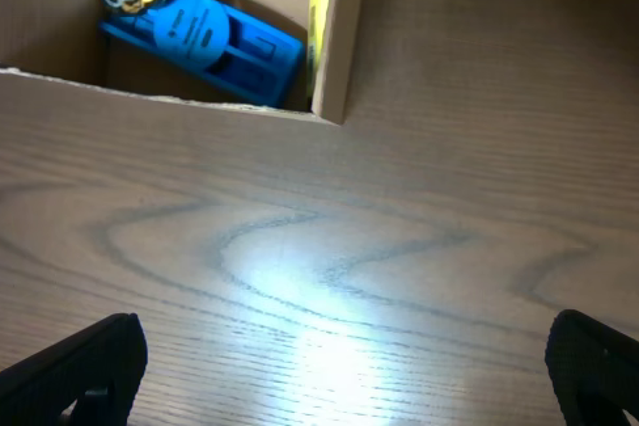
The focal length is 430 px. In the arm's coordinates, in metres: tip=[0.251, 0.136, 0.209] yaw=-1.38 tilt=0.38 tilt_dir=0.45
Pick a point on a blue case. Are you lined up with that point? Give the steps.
Blue case: at (197, 32)
Spot straight below the gripper: (375, 217)
Gap right in the picture ~ -0.120 m
Gap up in the picture ~ 0.128 m
Picture right, in the arm's axes = (cos(yaw), sin(yaw)) = (cos(-1.38), sin(-1.38)) = (0.190, -0.982)
Picture up, in the arm's axes = (-sin(yaw), cos(yaw)) = (0.982, 0.190)
Move = gap right * picture right + gap up * picture up = -0.120 * (0.190, -0.982) + 0.128 * (0.982, 0.190) = (0.103, 0.142) m
Target = tip + move = (0.251, 0.136) + (0.103, 0.142) = (0.354, 0.278) m
Distance to move = sqrt(0.103**2 + 0.142**2) = 0.175 m
Lined up (within 0.02 m)? 0.175 >= 0.02, so no
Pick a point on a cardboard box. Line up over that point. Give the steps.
Cardboard box: at (46, 43)
Spot straight below the gripper: (375, 217)
Gap right in the picture ~ -0.204 m
Gap up in the picture ~ 0.114 m
Picture right, in the arm's axes = (cos(yaw), sin(yaw)) = (cos(-1.38), sin(-1.38)) = (0.190, -0.982)
Picture up, in the arm's axes = (-sin(yaw), cos(yaw)) = (0.982, 0.190)
Move = gap right * picture right + gap up * picture up = -0.204 * (0.190, -0.982) + 0.114 * (0.982, 0.190) = (0.073, 0.222) m
Target = tip + move = (0.251, 0.136) + (0.073, 0.222) = (0.324, 0.358) m
Distance to move = sqrt(0.073**2 + 0.222**2) = 0.234 m
Lined up to begin with (within 0.02 m)? 0.234 >= 0.02, so no
